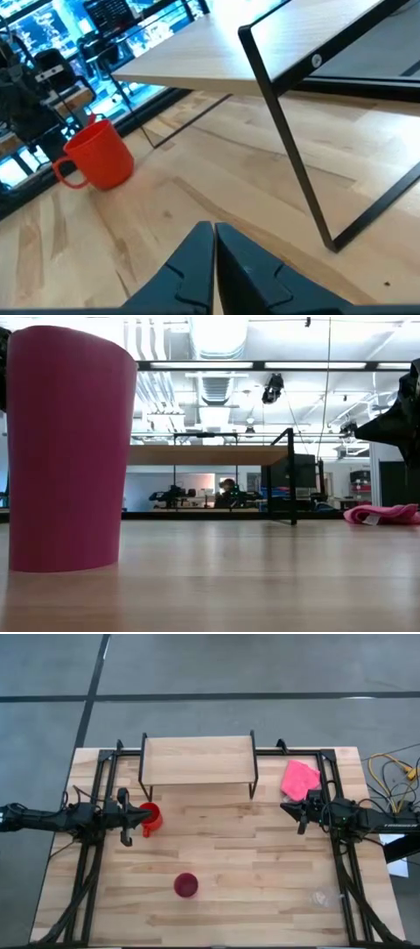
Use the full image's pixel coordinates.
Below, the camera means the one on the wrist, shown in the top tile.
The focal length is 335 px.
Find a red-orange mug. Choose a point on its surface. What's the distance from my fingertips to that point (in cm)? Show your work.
Where the fingertips would meet: at (221, 236), depth ~ 10.9 cm
Red-orange mug: at (98, 158), depth ~ 50.9 cm
Ahead = object depth - fingertip depth = 50.9 - 10.9 = 40.0 cm
Right of the fingertips ~ -14.8 cm
Down from the fingertips ~ -5.2 cm
Total distance = sqrt(ahead**2 + right**2 + down**2) = sqrt(40.0**2 + (-14.8)**2 + (-5.2)**2) = 43.0 cm
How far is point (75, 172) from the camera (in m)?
0.70
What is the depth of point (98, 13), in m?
3.96
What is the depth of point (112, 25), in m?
4.05
